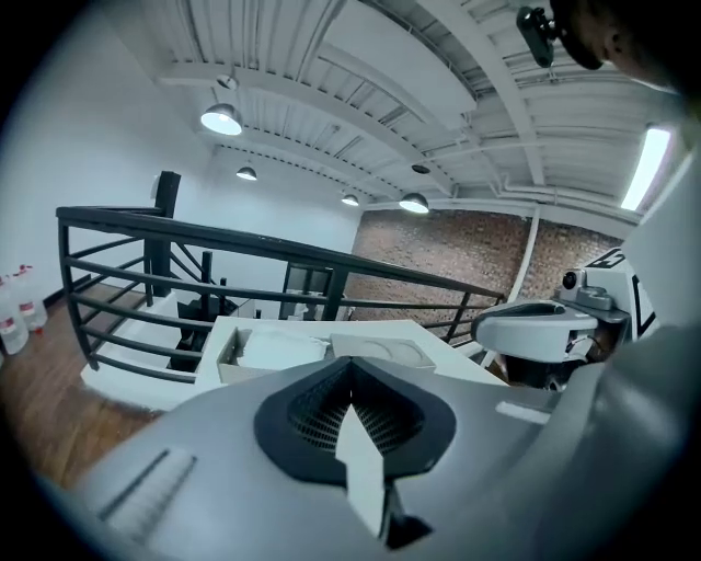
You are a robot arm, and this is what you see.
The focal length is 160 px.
**Question:** The box located at (379, 347) — depth?
(A) 58 cm
(B) 39 cm
**Answer:** (B)

**Question:** If I'm looking through this camera, how far away is the spot at (469, 198)?
(A) 550 cm
(B) 275 cm
(C) 1100 cm
**Answer:** (B)

**Question:** Tell me if the spot at (317, 170) is farther away than the spot at (381, 266).
(A) No
(B) Yes
**Answer:** (B)

**Question:** From the box located at (379, 347), how far is the spot at (323, 216)?
(A) 615 cm
(B) 402 cm
(C) 943 cm
**Answer:** (A)

